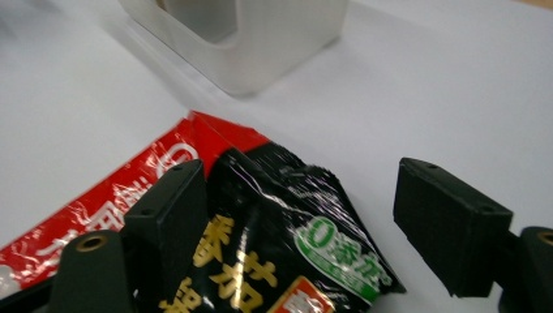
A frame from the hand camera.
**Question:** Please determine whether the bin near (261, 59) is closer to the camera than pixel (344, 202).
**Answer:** No

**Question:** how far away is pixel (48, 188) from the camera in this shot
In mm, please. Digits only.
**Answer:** 192

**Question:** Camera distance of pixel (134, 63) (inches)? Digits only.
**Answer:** 10.4

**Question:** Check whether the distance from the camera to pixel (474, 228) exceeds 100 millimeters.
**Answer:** No

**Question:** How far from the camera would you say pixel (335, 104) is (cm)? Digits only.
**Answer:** 21.2

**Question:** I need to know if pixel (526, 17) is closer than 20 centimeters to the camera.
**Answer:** No

